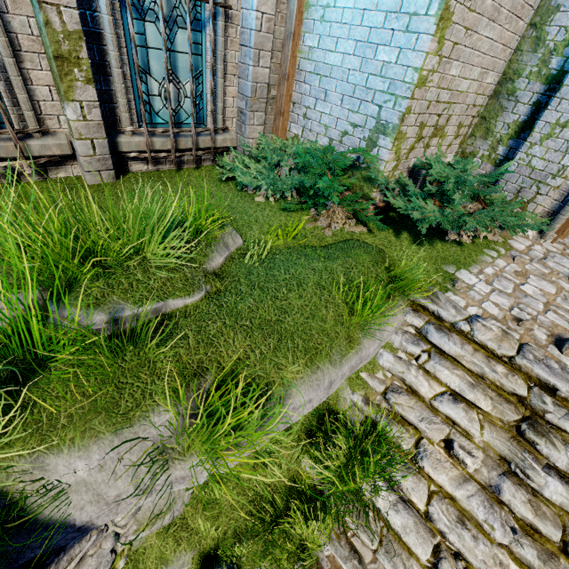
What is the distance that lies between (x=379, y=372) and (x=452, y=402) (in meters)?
0.97

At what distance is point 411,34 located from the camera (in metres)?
4.14

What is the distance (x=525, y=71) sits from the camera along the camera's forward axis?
5.45 meters

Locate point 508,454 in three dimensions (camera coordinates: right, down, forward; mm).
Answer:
(2706, 2052, 3430)

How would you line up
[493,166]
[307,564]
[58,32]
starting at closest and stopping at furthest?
[307,564] → [58,32] → [493,166]

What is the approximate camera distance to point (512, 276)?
4.99 metres

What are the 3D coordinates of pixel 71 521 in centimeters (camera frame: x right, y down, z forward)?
(-154, 171, 206)

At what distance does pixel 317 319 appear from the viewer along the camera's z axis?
3.38m

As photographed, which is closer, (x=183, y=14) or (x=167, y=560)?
(x=167, y=560)

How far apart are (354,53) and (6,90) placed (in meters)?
5.18

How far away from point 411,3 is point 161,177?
4743 mm

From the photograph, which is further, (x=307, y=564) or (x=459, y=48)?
(x=459, y=48)

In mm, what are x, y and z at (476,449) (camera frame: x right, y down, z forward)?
(2400, 2066, 3564)

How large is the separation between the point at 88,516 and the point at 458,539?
3710 millimetres

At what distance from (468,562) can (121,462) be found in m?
3.81

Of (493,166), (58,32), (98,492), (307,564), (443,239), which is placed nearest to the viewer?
(98,492)

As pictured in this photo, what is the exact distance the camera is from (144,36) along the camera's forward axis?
4387 mm

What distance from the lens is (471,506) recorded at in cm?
325

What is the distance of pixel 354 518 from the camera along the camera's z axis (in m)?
3.45

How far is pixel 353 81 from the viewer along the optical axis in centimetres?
502

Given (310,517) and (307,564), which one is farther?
(310,517)

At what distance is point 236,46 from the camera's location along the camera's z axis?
5188mm

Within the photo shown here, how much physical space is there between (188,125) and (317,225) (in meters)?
3.20
